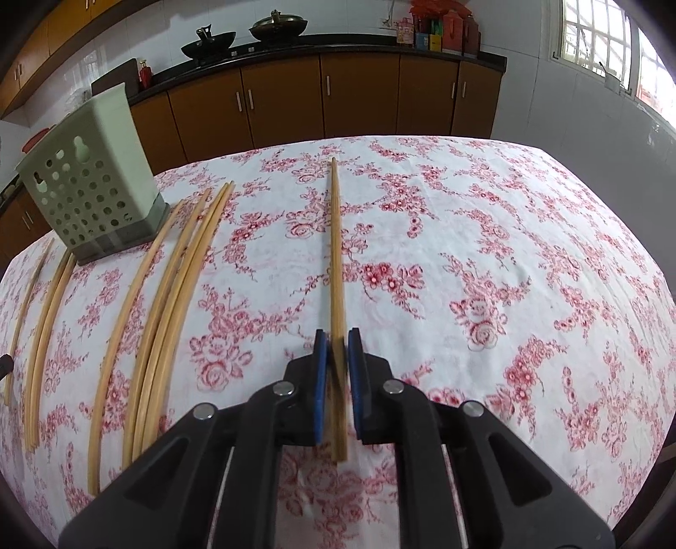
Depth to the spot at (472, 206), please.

About 20.7 cm.

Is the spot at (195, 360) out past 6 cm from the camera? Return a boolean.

True

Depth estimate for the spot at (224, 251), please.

About 17.5 cm.

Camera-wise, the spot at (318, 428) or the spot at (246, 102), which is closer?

The spot at (318, 428).

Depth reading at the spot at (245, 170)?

About 25.5 cm.

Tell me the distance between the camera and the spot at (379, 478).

About 8.5 cm.

